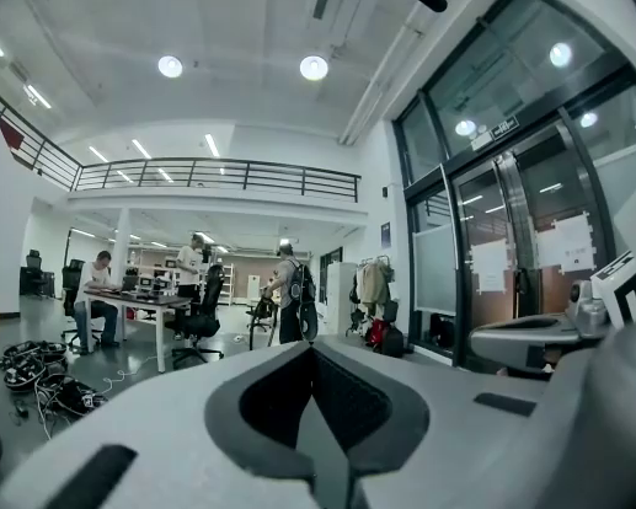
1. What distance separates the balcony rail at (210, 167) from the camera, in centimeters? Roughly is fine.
363 centimeters.
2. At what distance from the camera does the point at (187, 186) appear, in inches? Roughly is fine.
137 inches.
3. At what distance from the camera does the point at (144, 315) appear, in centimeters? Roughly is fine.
362 centimeters.
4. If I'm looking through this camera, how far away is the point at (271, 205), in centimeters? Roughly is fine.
367 centimeters.
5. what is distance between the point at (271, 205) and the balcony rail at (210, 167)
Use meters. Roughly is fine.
1.78 meters.
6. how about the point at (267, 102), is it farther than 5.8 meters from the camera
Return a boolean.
False
